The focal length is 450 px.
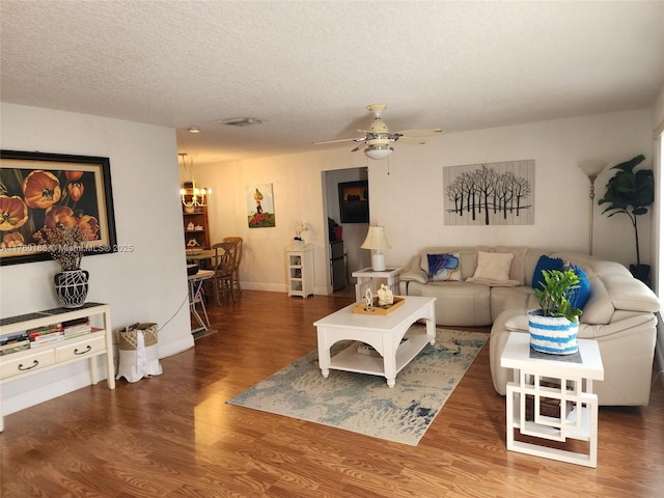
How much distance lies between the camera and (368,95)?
11.7 ft

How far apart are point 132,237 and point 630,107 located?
512cm

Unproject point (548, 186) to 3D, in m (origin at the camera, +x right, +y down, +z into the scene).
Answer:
(2.56, -0.74, 5.29)

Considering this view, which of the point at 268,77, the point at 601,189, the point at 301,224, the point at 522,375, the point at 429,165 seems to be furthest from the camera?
the point at 301,224

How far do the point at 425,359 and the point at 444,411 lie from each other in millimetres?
1013

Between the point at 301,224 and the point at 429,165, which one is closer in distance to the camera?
the point at 429,165

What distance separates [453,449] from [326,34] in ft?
7.81

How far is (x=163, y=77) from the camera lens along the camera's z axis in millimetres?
2875

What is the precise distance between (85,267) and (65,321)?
558mm

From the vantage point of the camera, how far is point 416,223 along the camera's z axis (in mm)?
6160

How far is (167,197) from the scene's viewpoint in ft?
14.9

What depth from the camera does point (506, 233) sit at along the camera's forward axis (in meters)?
5.58

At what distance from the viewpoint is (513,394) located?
8.79 feet

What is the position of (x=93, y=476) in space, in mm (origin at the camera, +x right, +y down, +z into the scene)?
(-1317, 1259, 2473)

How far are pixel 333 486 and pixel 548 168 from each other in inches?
176

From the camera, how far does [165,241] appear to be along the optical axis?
14.9 feet

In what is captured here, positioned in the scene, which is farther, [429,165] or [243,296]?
[243,296]

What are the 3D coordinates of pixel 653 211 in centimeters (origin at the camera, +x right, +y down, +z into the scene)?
(327, -39, 455)

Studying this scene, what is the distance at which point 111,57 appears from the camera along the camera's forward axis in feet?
8.19

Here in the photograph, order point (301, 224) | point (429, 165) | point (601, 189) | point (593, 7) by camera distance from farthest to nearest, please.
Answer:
point (301, 224) > point (429, 165) > point (601, 189) > point (593, 7)

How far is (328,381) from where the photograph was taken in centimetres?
365

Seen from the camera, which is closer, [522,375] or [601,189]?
[522,375]

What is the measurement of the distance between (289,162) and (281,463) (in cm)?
551
